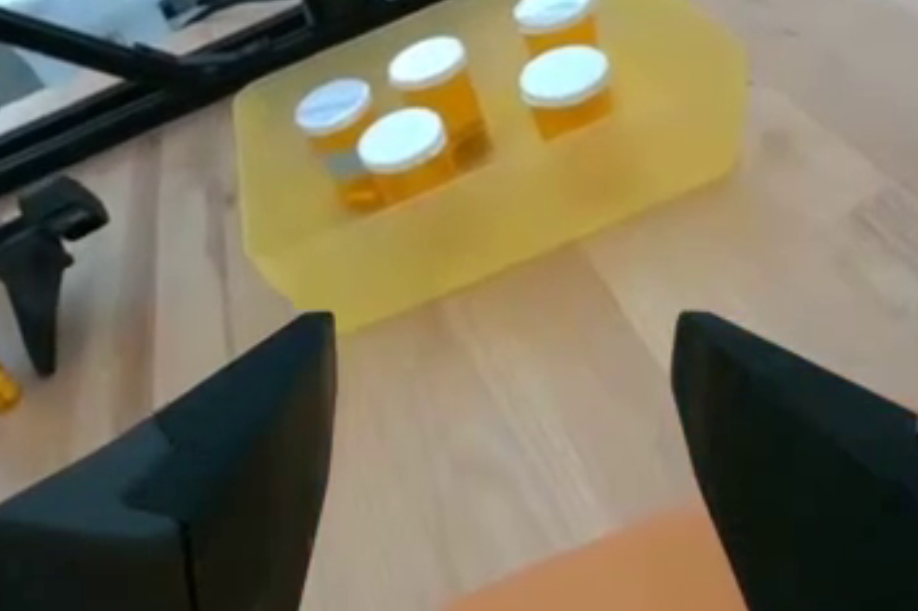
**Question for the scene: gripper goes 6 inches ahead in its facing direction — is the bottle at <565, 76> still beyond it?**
yep

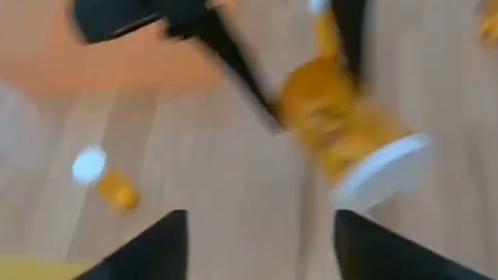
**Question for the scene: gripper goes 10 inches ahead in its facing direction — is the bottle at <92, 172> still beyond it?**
nope

